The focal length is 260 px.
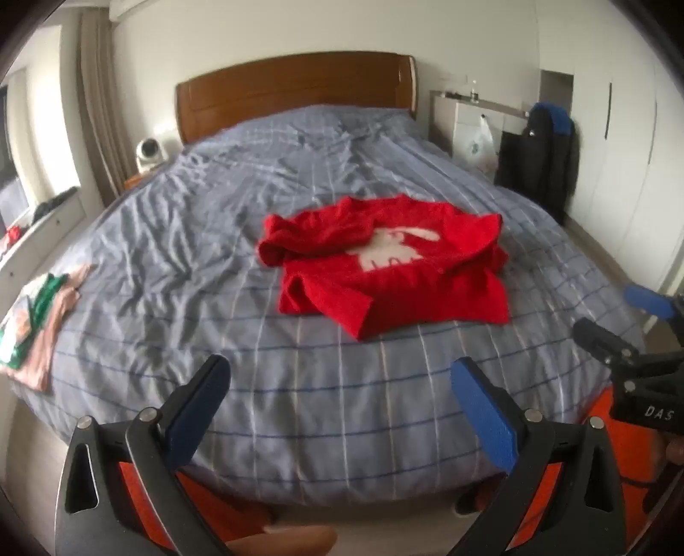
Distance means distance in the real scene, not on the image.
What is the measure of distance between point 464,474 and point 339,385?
16.3cm

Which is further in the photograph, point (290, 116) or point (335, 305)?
point (290, 116)

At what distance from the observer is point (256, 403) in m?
0.254

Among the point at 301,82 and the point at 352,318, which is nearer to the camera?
the point at 352,318

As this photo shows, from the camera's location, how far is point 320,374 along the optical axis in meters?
0.273

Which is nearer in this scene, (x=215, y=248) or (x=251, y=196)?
(x=215, y=248)

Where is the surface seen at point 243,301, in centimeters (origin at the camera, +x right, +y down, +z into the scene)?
(-14.6, 2.6, 38.3)

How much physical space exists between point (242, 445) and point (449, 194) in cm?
66.5

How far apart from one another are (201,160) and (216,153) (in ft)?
0.368

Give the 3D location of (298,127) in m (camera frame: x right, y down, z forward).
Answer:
(-0.249, -0.948, 1.385)

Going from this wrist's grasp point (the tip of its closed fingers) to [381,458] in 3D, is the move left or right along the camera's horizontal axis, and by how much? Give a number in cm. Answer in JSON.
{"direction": "right", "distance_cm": 4.1}

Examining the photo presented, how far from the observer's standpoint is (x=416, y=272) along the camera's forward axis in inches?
13.13

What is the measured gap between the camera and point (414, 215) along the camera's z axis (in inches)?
20.30

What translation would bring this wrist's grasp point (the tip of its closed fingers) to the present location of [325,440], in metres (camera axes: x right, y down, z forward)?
(-0.014, 0.119, 0.096)

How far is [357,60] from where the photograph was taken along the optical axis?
133.1 cm

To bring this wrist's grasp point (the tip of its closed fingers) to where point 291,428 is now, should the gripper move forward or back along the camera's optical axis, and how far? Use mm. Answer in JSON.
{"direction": "forward", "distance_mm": 105}

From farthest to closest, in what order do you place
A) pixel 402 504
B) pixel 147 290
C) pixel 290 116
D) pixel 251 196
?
pixel 290 116 > pixel 251 196 > pixel 147 290 > pixel 402 504

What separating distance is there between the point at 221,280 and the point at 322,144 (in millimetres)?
1110

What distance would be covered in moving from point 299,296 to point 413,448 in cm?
23.8

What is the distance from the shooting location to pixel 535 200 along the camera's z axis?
1425 mm

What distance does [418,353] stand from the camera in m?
0.276

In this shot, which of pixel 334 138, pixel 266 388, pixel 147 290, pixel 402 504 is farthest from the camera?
pixel 334 138

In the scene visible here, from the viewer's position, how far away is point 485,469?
0.615 ft

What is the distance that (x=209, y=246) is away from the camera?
1.798 feet

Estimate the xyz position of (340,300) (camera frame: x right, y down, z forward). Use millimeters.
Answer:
(0, 19, 304)

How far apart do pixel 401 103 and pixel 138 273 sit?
1.846 m

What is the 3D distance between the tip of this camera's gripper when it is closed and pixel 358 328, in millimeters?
159
